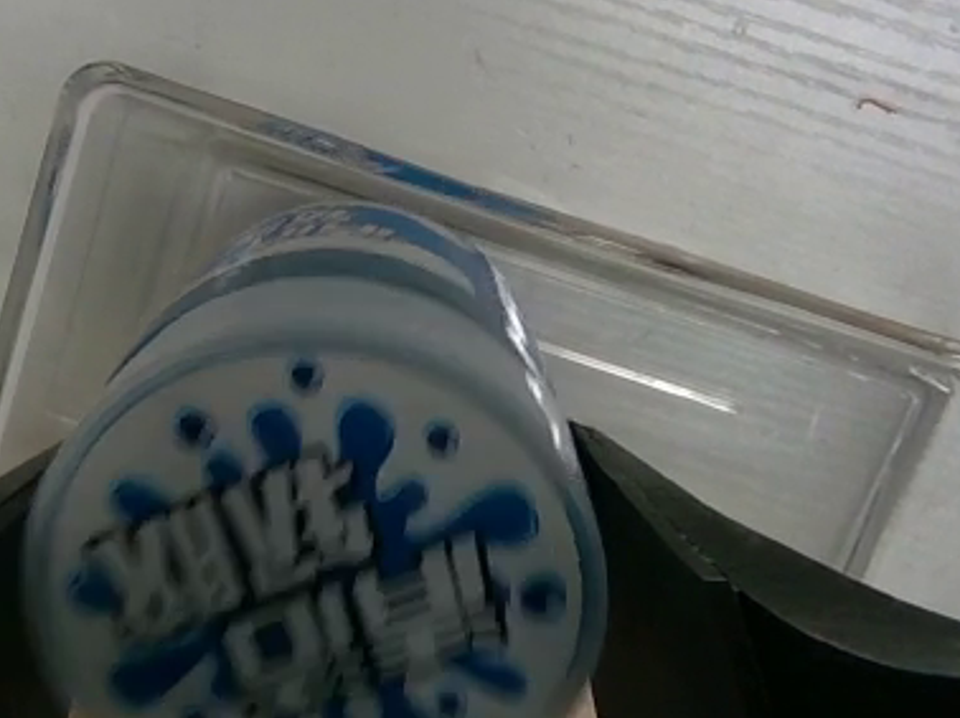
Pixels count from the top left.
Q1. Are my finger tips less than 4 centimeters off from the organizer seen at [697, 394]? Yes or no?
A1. No.

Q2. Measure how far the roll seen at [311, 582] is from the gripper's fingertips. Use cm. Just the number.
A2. 5.2

